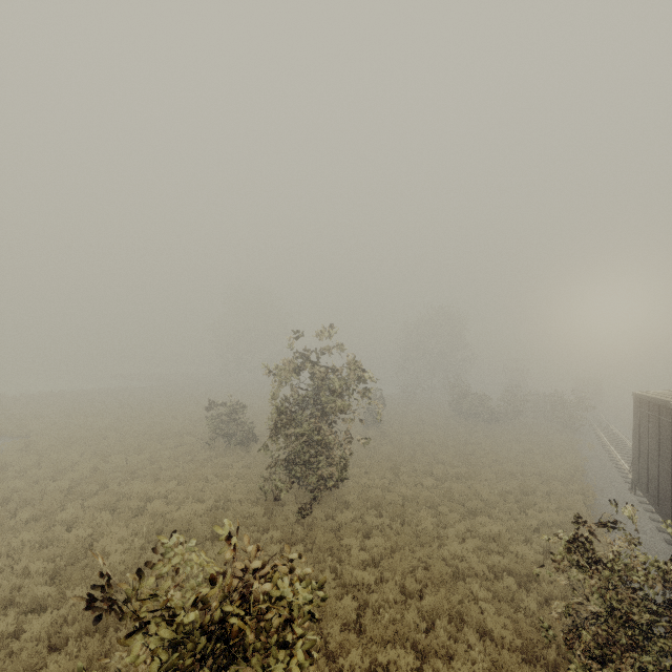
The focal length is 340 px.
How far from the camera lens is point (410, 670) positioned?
6508 mm

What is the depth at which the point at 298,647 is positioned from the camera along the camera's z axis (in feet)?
12.6

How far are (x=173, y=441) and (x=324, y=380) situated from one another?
1335cm

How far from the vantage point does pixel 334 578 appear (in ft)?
30.6

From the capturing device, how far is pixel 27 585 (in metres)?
7.84

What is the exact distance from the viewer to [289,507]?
41.0 feet

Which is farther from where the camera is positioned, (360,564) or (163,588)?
(360,564)

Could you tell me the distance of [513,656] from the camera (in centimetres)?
645

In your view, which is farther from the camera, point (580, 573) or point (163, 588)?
point (580, 573)

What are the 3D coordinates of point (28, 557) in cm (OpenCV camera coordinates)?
(-772, 556, 845)

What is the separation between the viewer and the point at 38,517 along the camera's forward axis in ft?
36.2

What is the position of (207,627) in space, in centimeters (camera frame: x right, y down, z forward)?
(-151, 342, 394)

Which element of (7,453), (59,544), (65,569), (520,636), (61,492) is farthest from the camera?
(7,453)

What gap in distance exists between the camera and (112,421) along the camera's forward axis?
78.1ft

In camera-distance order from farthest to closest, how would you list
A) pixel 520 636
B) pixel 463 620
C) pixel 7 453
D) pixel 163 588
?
pixel 7 453 > pixel 463 620 > pixel 520 636 > pixel 163 588

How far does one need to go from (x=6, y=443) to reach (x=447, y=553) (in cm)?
2161

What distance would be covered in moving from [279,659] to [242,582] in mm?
953

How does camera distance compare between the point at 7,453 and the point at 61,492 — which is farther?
the point at 7,453
